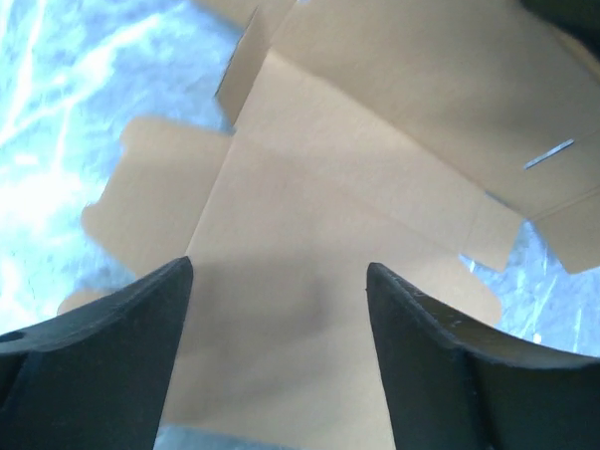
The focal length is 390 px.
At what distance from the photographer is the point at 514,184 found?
0.27 m

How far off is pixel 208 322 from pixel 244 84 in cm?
12.5

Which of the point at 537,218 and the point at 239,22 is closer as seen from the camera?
the point at 239,22

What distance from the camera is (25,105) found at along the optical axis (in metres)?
0.17

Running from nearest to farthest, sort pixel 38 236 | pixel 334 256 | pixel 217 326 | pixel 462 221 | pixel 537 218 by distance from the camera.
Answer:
pixel 38 236 → pixel 217 326 → pixel 334 256 → pixel 462 221 → pixel 537 218

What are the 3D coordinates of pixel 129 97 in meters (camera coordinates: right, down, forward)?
(-0.083, -0.063, 0.187)

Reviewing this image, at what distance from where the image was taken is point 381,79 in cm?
21.6

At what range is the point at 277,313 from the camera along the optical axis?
0.21m

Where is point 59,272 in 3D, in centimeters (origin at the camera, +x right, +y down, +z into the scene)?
(-10.8, 2.1, 17.1)

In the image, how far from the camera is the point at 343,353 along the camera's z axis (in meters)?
0.23

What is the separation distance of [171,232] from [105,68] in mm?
85

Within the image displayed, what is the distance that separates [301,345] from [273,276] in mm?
43

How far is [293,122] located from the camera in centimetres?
22.1

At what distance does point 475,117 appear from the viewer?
22.5 cm

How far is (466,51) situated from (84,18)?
0.605 feet

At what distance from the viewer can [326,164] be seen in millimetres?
229

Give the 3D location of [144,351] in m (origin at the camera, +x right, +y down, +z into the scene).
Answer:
(-0.042, 0.035, 0.105)

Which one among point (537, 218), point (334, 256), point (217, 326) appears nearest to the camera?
point (217, 326)

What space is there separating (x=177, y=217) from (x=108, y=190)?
0.111 ft

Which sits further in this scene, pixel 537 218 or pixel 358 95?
pixel 537 218

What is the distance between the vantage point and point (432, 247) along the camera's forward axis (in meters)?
0.26

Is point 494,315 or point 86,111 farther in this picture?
point 494,315
